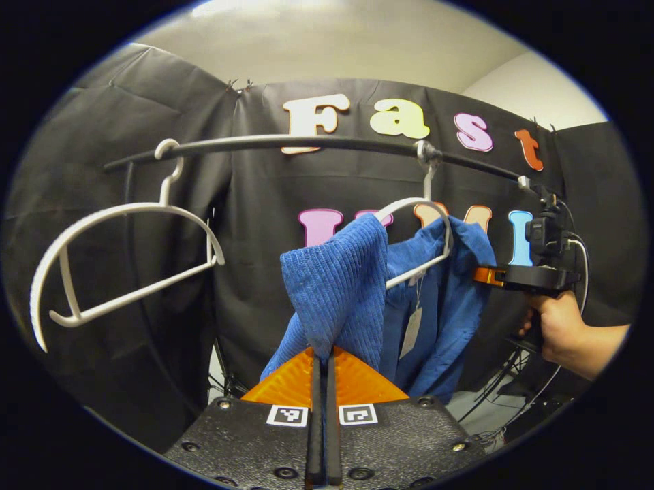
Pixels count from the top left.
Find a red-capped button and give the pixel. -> I don't see the red-capped button anywhere in the frame.
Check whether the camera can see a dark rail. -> yes
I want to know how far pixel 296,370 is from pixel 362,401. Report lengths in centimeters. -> Straight line: 4.3 cm.
